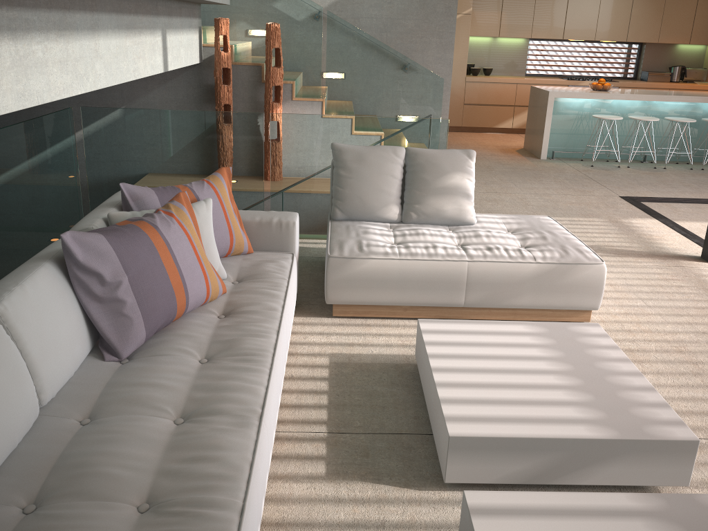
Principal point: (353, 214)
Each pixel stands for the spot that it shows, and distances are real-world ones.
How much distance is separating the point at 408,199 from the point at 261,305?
5.11ft

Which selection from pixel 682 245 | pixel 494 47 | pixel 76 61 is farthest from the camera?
pixel 494 47

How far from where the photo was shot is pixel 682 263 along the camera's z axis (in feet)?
15.1

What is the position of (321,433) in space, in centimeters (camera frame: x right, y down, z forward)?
(-14, 90, 253)

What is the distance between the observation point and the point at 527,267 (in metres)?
3.41

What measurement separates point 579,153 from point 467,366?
6475mm

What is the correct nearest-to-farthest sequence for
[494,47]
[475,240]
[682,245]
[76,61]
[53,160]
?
1. [76,61]
2. [475,240]
3. [53,160]
4. [682,245]
5. [494,47]

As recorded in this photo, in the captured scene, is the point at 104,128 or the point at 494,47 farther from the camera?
the point at 494,47

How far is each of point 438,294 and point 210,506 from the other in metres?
2.06

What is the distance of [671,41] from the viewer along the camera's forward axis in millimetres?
9986

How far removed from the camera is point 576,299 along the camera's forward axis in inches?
137

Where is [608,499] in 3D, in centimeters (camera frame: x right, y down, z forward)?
(78, 88, 188)

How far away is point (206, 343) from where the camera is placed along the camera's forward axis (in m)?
2.41

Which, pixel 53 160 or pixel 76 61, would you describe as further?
pixel 53 160

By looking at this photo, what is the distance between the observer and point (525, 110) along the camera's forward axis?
10037 mm

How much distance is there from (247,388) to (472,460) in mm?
837

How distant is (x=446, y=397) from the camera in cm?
237

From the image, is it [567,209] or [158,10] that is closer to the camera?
[158,10]

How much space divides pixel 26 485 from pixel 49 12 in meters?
2.24

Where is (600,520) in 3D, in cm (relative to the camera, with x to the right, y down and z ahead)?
(72, 90, 179)

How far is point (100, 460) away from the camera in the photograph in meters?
1.73

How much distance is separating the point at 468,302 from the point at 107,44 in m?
2.66

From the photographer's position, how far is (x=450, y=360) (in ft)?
8.65
